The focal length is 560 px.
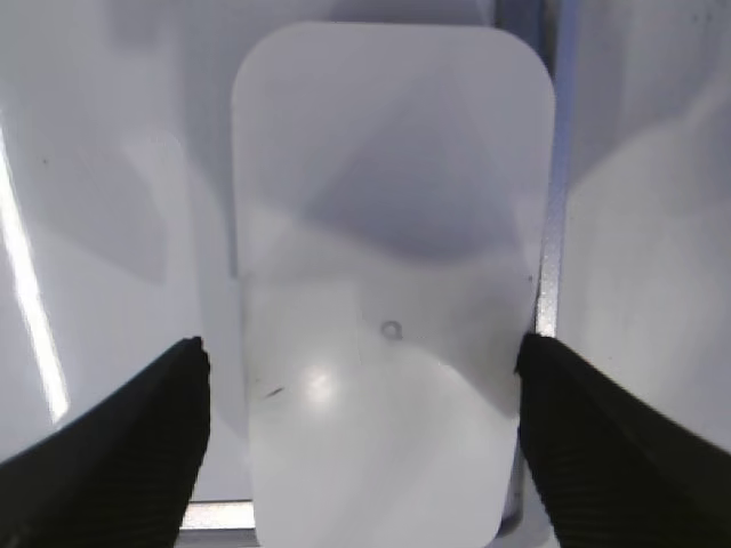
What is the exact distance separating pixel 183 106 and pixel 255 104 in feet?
0.110

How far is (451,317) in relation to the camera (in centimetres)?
12.1

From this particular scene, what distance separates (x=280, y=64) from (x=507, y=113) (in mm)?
45

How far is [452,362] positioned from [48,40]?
11.7 centimetres

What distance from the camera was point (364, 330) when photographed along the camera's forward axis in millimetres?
121

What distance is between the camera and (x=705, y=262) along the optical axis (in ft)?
0.507

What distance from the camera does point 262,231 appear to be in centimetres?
11.5

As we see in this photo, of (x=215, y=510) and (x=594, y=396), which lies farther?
(x=215, y=510)

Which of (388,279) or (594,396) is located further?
(388,279)

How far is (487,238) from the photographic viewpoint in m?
0.116

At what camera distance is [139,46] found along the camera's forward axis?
0.129 m

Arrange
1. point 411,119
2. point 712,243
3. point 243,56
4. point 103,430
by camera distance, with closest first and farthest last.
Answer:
1. point 103,430
2. point 411,119
3. point 243,56
4. point 712,243

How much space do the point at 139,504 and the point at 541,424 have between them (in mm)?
71

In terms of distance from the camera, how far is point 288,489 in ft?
0.446

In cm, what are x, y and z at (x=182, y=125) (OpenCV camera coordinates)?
(-4.5, -3.1, 13.5)

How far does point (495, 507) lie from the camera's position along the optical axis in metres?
0.141

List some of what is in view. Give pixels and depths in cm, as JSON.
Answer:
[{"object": "flat white rounded eraser", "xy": [390, 287], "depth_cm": 11.8}]

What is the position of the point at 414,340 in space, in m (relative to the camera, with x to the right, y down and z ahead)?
(0.010, 0.019, 0.122)
